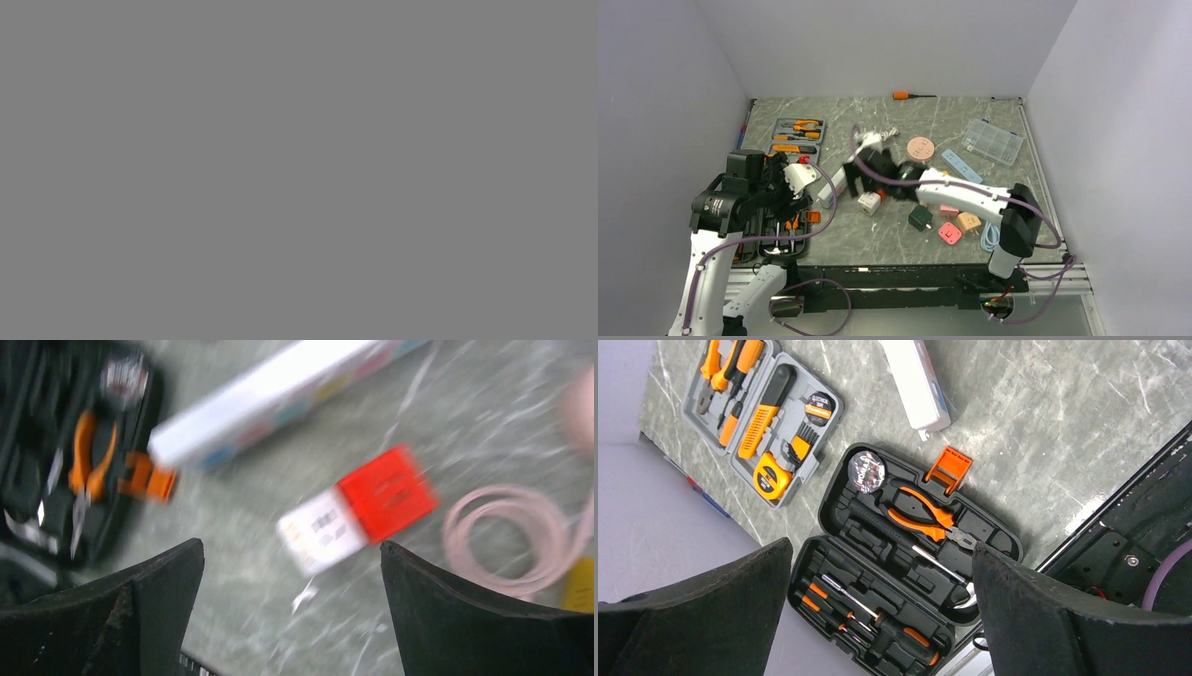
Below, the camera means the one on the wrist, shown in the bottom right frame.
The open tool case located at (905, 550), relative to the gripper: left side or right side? Right, I think.
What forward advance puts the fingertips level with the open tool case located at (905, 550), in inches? 5.4 in from the fingertips.
